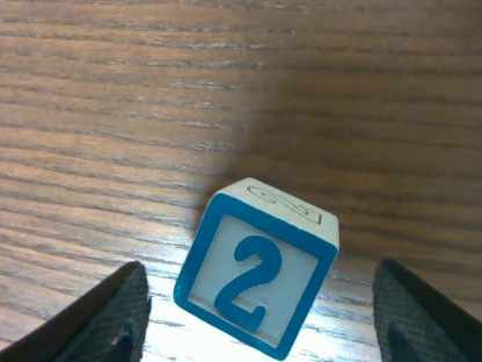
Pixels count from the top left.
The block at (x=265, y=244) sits 2 centimeters from the gripper's fingertips.
